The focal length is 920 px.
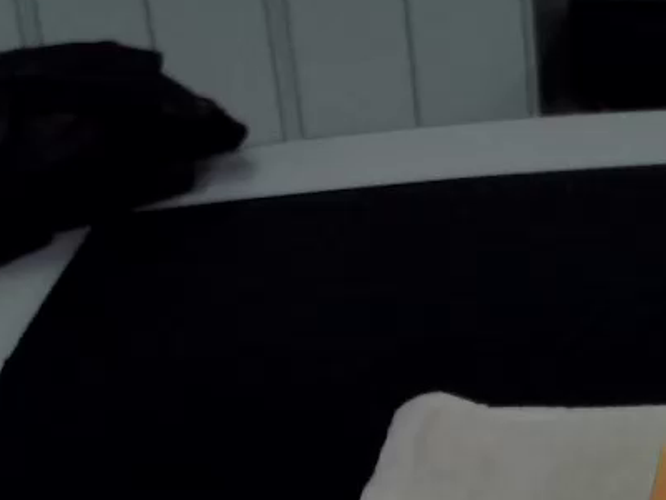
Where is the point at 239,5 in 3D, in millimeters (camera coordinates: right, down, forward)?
(-358, -961, 3448)

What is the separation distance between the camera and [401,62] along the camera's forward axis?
353.0 cm

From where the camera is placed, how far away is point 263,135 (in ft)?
11.925

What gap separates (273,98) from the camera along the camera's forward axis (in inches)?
141.05

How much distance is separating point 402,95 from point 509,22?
52.7 centimetres

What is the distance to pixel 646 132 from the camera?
1.010 meters

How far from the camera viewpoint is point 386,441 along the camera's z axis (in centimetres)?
48.6

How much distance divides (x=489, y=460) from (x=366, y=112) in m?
3.220

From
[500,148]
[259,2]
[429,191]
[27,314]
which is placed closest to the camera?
[27,314]

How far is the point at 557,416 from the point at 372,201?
402 mm

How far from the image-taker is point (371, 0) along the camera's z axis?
344.0cm

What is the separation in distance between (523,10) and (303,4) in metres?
0.869

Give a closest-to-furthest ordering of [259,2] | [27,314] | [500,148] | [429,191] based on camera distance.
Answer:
1. [27,314]
2. [429,191]
3. [500,148]
4. [259,2]

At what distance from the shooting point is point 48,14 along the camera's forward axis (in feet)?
11.264

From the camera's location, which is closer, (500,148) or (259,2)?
(500,148)

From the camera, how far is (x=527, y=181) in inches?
33.78

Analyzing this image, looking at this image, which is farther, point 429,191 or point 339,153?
point 339,153

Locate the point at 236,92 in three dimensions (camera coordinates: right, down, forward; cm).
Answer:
(-37.8, -62.9, 357.0)

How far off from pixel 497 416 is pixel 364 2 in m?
3.138

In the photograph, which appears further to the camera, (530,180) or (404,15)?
(404,15)

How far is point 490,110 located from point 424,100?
273mm

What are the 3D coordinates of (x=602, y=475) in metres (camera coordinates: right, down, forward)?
(0.135, 0.110, 0.427)

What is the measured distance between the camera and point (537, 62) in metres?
3.642
